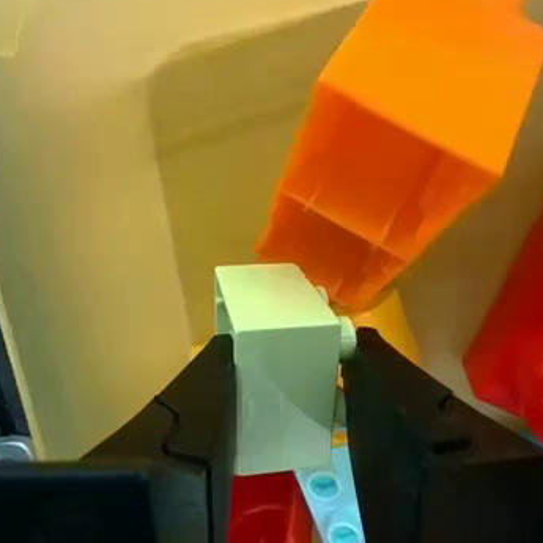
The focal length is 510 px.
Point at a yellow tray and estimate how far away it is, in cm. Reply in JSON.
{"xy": [73, 181], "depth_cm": 15.9}
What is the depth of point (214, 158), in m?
0.146
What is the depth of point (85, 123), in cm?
15.3
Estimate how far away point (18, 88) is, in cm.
15.6
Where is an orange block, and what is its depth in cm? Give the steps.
Position in the image: (411, 126)
Edges: (311, 98), (503, 171)
Size in pixels = sqrt((503 - 311)^2 + (171 - 98)^2) = 205 px
Real size: about 3.3 cm
Distance from the camera = focal length * real size / size in pixels = 510 * 3.3 / 205 = 8.2 cm
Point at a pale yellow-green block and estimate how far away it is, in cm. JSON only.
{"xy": [276, 356], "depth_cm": 8.9}
